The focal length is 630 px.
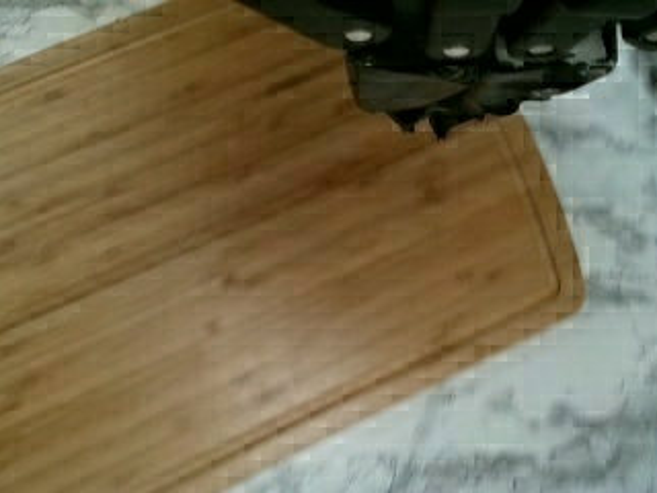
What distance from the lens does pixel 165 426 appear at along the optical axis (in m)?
0.376

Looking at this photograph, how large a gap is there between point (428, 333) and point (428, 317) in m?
0.010

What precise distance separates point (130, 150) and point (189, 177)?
42 millimetres

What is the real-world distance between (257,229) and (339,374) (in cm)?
10.4

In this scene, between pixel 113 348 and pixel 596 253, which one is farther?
pixel 596 253

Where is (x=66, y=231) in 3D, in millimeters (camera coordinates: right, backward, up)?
(-163, -391, 10)

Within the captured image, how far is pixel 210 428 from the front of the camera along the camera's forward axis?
14.89 inches

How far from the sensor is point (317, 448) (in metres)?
0.390

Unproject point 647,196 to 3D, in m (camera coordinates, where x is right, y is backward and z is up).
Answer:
(0.221, -0.445, 0.035)

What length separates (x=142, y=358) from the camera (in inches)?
14.99

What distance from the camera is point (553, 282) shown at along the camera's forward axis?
416 millimetres

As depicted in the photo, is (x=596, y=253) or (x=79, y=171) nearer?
(x=79, y=171)

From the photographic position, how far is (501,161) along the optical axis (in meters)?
0.422

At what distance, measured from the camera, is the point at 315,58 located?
1.387ft

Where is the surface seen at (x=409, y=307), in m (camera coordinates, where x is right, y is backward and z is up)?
(0.051, -0.400, -0.038)

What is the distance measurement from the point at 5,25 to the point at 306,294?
0.276 m

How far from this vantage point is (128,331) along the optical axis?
1.255ft

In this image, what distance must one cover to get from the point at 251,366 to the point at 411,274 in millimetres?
116

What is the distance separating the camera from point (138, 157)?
40.2 centimetres

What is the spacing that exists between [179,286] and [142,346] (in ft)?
0.137

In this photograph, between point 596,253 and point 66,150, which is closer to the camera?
point 66,150
